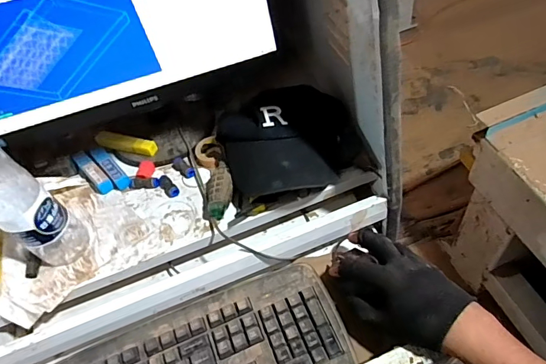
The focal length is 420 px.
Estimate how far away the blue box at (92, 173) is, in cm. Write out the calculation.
Endpoints: (75, 153), (109, 192)
Physical size ≈ 7.7 cm
Size in the image = √((109 − 75)² + (192 − 153)²) = 52 px
Depth = focal length × physical size / size in the image = 420 × 7.7 / 52 = 62.2 cm
